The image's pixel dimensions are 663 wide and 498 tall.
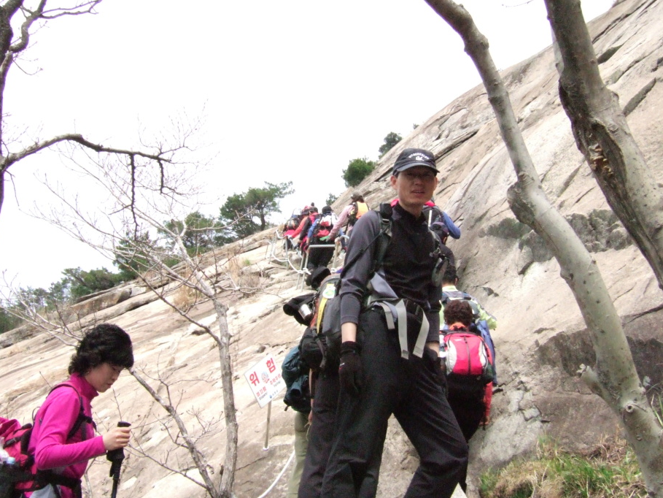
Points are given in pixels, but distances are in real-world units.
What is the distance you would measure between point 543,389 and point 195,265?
10.7 ft

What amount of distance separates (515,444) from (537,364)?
854 mm

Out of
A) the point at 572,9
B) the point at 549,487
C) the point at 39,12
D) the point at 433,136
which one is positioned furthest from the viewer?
the point at 433,136

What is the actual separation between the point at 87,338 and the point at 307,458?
139 cm

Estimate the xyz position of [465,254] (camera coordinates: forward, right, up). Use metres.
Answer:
(8.52, 1.79, -0.07)

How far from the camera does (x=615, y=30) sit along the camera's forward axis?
12.0m

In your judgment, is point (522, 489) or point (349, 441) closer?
point (349, 441)

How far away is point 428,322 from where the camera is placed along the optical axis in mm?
3446

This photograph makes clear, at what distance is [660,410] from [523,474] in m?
1.10

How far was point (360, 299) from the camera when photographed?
134 inches

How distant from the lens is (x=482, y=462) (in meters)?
5.32

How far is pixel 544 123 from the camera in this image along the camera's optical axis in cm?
967

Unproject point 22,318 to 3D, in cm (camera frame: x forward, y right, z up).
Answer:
(563, -269, -61)

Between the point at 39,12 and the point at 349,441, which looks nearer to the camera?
the point at 349,441

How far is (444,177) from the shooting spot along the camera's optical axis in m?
13.4

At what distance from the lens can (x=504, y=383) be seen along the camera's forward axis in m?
5.87

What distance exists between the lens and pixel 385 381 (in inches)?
126

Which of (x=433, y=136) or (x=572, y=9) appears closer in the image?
(x=572, y=9)

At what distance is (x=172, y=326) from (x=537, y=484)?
1155 centimetres

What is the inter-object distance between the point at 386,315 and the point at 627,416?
47.7 inches

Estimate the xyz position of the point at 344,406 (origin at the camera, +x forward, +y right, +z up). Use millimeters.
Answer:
(3251, 67, -800)

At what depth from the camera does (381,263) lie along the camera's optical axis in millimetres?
3479

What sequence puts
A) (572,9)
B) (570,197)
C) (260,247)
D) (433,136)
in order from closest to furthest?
(572,9) < (570,197) < (433,136) < (260,247)
